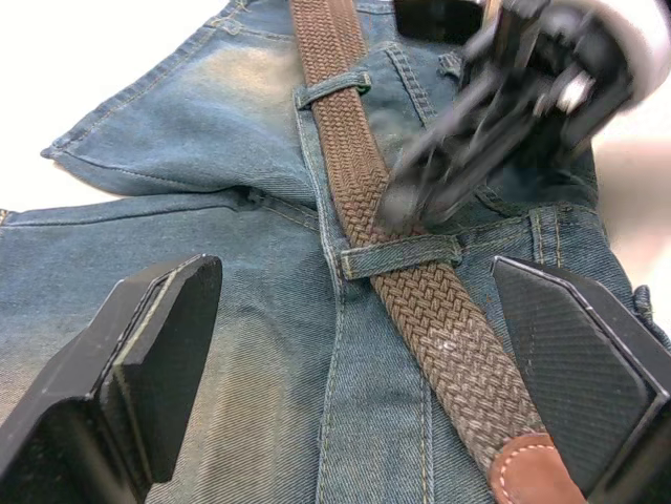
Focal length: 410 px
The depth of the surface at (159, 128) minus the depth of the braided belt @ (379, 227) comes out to 2.6 in.
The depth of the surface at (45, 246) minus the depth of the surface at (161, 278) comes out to 5.4 in.
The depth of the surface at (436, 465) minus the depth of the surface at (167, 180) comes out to -3.1 in.
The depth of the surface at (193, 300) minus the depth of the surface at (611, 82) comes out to -2.3 in.
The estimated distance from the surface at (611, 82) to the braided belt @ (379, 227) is 3.8 in.
